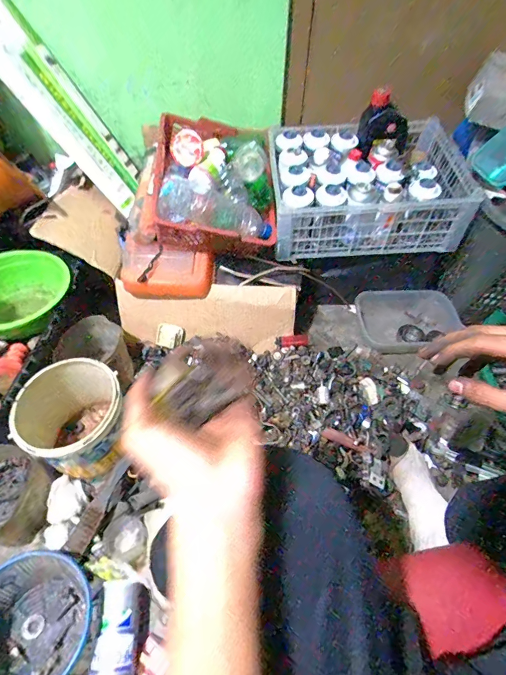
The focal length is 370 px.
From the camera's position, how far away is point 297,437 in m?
0.754

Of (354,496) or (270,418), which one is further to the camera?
(270,418)

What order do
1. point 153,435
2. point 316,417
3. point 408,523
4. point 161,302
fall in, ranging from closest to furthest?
point 153,435 < point 408,523 < point 316,417 < point 161,302

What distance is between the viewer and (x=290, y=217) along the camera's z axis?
0.771 m

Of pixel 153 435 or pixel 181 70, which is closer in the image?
pixel 153 435

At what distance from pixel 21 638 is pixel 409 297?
1034mm

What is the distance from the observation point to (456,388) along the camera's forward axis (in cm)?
33.2

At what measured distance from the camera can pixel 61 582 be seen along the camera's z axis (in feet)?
2.084

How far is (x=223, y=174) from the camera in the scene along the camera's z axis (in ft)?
2.633

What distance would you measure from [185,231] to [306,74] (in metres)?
0.482

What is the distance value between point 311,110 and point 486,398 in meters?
0.868

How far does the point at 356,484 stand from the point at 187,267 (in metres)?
0.562

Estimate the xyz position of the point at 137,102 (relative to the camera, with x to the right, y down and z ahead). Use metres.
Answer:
(-0.301, -0.612, 0.973)

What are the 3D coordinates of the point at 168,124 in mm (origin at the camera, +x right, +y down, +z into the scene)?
(-191, -482, 843)

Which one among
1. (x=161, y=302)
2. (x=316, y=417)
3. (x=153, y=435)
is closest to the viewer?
(x=153, y=435)

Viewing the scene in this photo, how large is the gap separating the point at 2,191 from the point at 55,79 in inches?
11.12

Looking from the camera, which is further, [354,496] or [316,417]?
[316,417]

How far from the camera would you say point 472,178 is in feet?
2.456

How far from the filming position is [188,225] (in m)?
0.753

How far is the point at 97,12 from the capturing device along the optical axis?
0.822 meters

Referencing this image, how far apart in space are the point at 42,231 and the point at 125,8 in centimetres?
52.0

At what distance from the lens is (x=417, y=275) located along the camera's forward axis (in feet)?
2.976

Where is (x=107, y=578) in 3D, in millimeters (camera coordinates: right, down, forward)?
(-235, 388, 602)
